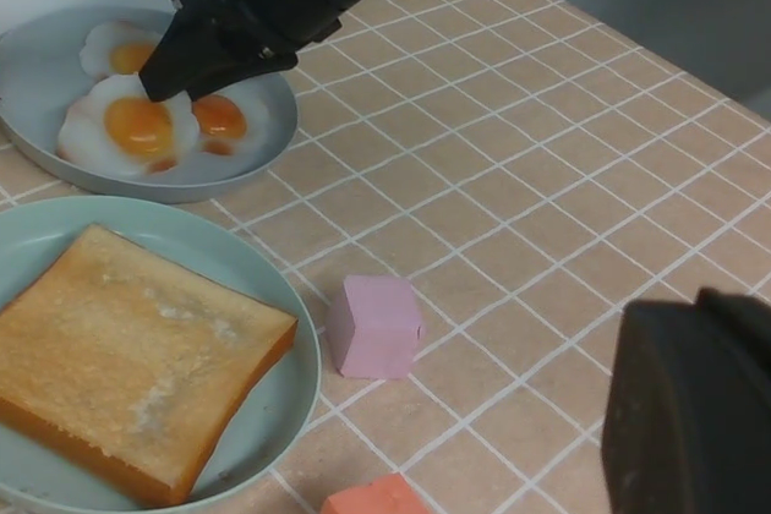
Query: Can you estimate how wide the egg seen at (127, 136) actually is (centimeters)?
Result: approx. 5.1 cm
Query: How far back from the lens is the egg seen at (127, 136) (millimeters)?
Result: approx. 630 mm
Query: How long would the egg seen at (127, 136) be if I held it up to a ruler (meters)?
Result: approx. 0.075 m
